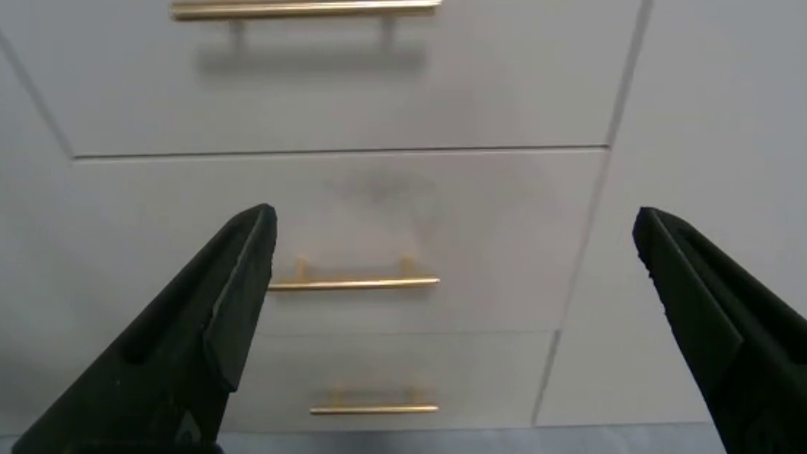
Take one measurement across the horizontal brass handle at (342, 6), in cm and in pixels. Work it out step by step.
True span ≈ 14.3 cm
Endpoints: (171, 11), (439, 4)
Apparent span = sqrt((439 - 171)^2 + (11 - 4)^2) = 268 px
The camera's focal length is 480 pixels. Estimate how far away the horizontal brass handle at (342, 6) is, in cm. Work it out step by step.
Depth = focal length * true span / apparent span = 480 * 14.3 / 268 = 25.6 cm
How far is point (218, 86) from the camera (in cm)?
31.0
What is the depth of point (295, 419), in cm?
63.8
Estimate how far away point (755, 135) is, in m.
0.344
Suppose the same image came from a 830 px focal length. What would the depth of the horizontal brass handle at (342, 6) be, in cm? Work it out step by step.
Depth = focal length * true span / apparent span = 830 * 14.3 / 268 = 44.3 cm
